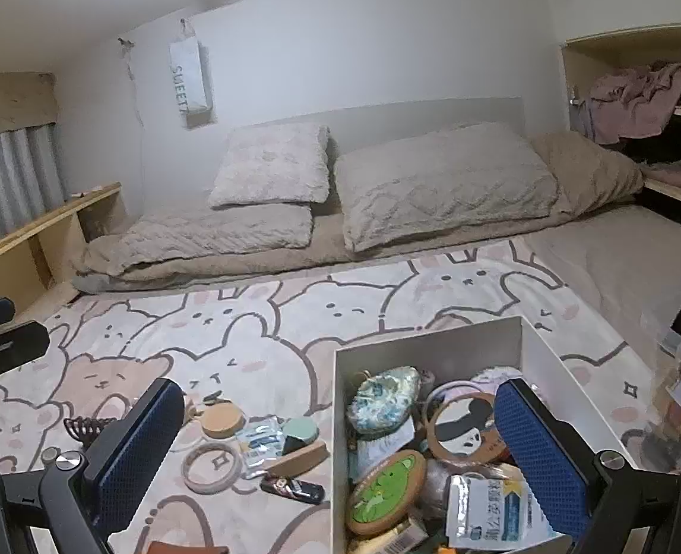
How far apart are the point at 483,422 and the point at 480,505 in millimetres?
118

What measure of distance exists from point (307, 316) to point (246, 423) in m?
0.302

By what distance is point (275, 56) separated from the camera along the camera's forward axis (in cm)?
115.9

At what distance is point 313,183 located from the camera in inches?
43.78

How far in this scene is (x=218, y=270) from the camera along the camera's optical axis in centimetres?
101.0

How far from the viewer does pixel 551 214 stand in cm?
93.2

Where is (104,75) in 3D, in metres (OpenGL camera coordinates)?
(-0.987, 0.843, -1.130)

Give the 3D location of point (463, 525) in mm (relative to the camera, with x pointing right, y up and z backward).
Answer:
(94, -190, -222)

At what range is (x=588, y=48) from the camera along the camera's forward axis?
40.56 inches

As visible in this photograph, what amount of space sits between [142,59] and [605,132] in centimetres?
179.5

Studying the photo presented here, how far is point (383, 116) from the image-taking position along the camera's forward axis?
4.116ft

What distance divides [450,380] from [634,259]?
2.006 feet

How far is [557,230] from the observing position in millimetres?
883

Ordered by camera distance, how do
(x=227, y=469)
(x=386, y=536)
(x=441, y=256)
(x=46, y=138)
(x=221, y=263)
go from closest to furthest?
1. (x=386, y=536)
2. (x=227, y=469)
3. (x=441, y=256)
4. (x=221, y=263)
5. (x=46, y=138)

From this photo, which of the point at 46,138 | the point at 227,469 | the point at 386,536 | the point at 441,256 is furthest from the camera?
the point at 46,138

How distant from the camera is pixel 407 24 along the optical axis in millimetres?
1109

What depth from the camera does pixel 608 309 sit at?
0.554 metres

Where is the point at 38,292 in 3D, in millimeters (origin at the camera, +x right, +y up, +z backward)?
(-1158, -58, -1054)

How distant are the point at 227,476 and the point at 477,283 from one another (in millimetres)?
620

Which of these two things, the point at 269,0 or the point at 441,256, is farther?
the point at 269,0

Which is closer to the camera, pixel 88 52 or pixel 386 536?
pixel 386 536

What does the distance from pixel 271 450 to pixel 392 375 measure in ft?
0.640

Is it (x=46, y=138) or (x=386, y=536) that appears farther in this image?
(x=46, y=138)
